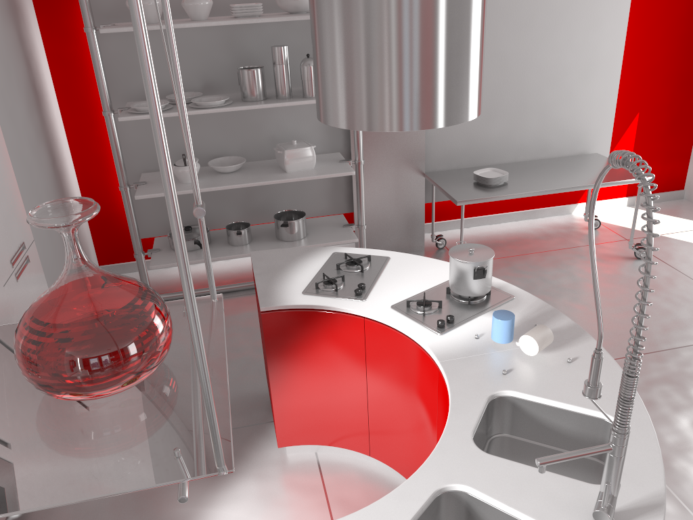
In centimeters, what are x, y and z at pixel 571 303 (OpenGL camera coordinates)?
(157, -31, -420)

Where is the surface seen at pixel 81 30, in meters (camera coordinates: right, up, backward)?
(-1.86, 1.61, -4.22)

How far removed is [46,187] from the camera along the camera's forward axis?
3.83 meters

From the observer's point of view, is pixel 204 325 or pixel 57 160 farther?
pixel 57 160

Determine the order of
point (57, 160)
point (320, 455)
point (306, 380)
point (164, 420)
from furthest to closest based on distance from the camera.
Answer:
point (57, 160), point (320, 455), point (306, 380), point (164, 420)

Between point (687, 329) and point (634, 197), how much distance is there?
2284mm

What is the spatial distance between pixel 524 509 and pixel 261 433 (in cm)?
186

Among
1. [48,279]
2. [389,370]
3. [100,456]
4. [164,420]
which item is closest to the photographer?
[100,456]

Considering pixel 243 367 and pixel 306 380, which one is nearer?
pixel 306 380

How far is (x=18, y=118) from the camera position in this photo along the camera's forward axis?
3.48 meters

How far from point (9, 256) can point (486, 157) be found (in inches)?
140

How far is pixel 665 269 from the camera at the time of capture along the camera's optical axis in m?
4.60

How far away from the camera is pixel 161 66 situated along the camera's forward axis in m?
4.15

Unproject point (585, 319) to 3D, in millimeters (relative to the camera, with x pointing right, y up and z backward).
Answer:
(1590, -399, -4001)

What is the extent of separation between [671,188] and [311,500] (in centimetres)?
491

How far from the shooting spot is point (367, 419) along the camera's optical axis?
8.99ft

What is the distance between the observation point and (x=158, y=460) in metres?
0.73

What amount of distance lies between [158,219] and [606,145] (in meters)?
3.77

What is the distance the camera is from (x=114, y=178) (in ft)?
15.4

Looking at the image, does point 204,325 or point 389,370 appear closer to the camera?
point 204,325

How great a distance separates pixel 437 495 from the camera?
5.36 ft

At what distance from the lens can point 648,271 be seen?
1207mm

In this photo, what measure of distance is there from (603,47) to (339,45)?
141 inches
